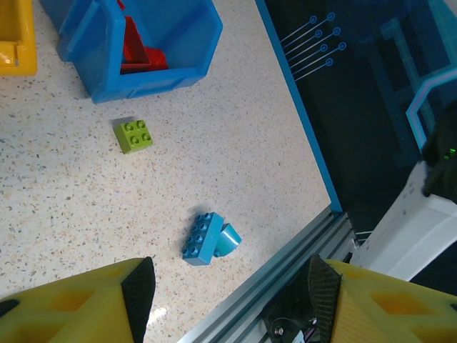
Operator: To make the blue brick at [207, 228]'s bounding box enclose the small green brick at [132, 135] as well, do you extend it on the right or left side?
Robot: left
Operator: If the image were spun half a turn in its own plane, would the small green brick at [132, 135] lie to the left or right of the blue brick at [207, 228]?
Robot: right
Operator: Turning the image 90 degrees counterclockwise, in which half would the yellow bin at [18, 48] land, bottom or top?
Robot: bottom
